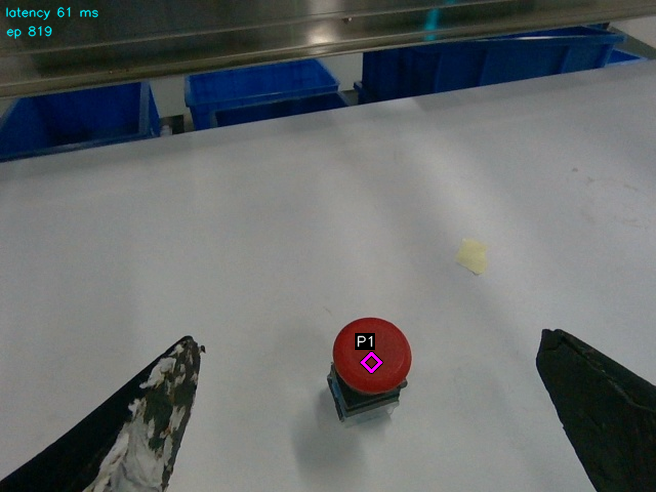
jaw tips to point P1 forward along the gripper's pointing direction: 6.6 cm
